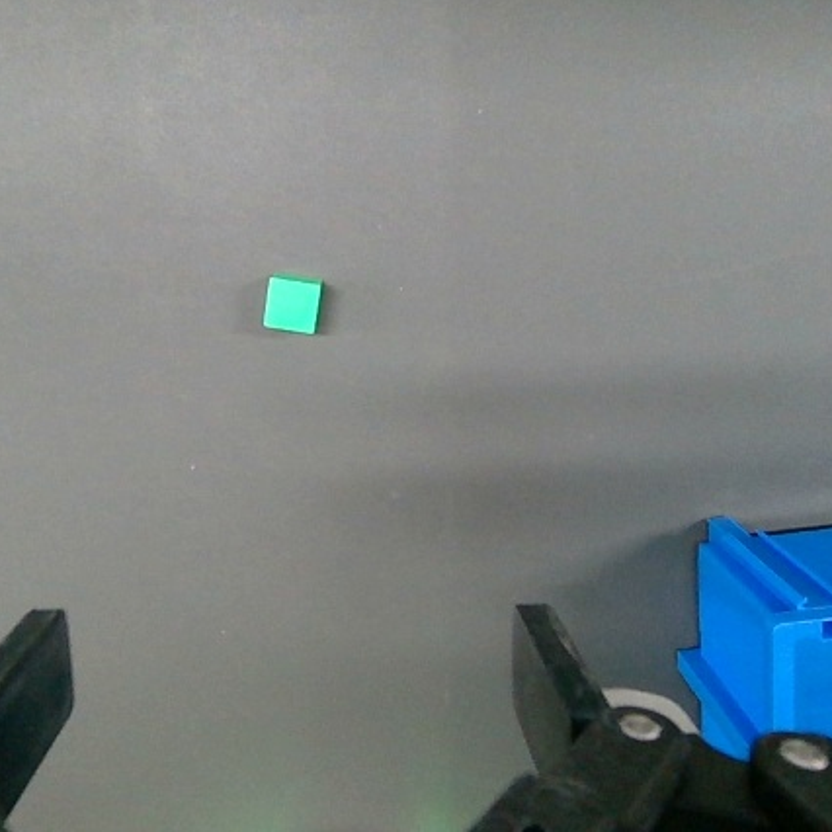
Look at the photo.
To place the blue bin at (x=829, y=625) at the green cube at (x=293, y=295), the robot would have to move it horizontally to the left in the image.
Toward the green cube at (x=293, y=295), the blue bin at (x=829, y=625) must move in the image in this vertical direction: up.
